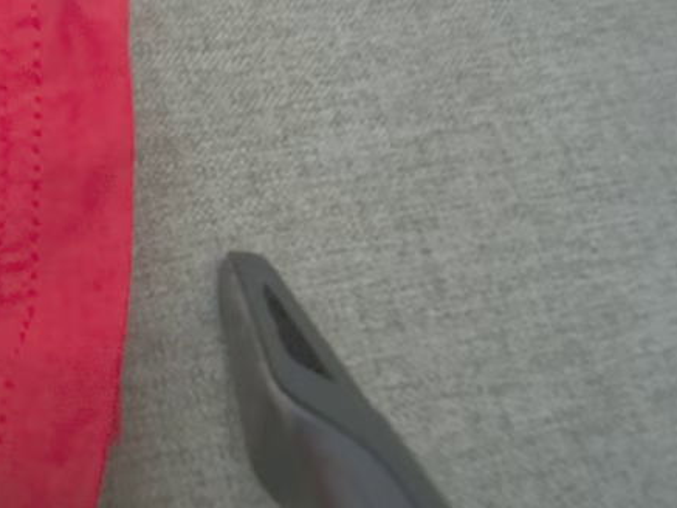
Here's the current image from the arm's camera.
**Question:** the depth at the spot at pixel (101, 378)? Use millimeters.
**Answer:** ~96 mm.

**Question:** For the spot at pixel (296, 62) and the spot at pixel (428, 487), which is farther from the camera?
**Answer:** The spot at pixel (296, 62).

**Question:** Am I right that the spot at pixel (578, 8) is closer to the camera than the spot at pixel (384, 445), or not?
**Answer:** No.

**Question:** Estimate depth: the spot at pixel (327, 163). Use millimeters.
**Answer:** ~117 mm.

**Question:** what is distance of the spot at pixel (412, 432) to the camera
Use millimeters.
**Answer:** ~109 mm.

**Question:** Any idea how far the spot at pixel (428, 487) is from the spot at pixel (578, 8)? Use millimeters.
**Answer:** ~94 mm.

